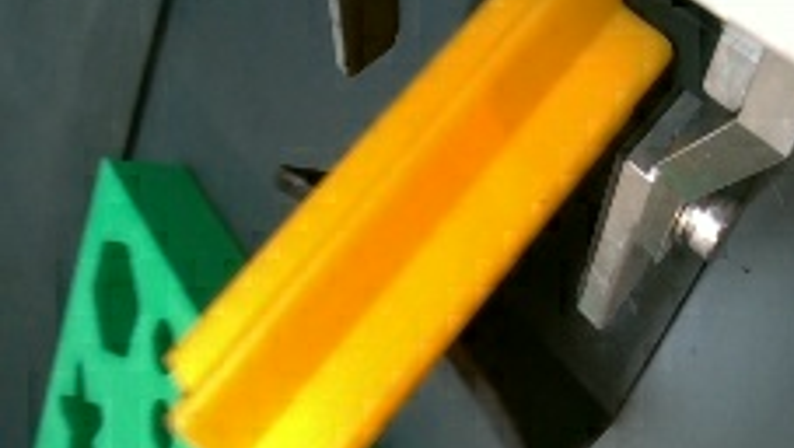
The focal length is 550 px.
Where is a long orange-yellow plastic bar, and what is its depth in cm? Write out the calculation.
Location: (306, 358)
Edge pixels: (340, 165), (489, 292)
Size in the image = sqrt((489 - 340)**2 + (292 - 165)**2) = 196 px
Actual size ~ 5.3 cm
Distance = focal length * actual size / size in the image = 550 * 5.3 / 196 = 14.9 cm
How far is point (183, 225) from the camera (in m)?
0.308
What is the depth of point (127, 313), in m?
0.336
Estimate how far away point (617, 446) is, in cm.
20.6
